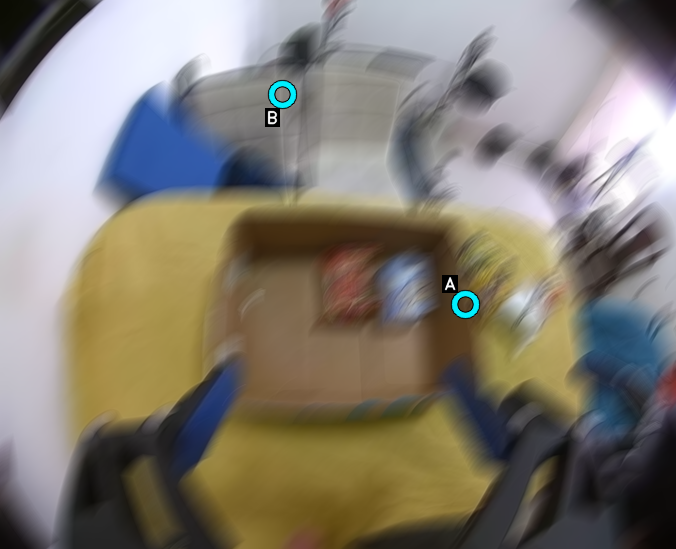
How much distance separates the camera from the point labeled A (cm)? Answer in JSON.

{"estimate_cm": 38.1}

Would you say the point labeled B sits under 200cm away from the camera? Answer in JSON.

{"estimate": true}

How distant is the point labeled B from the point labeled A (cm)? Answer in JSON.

{"estimate_cm": 94.3}

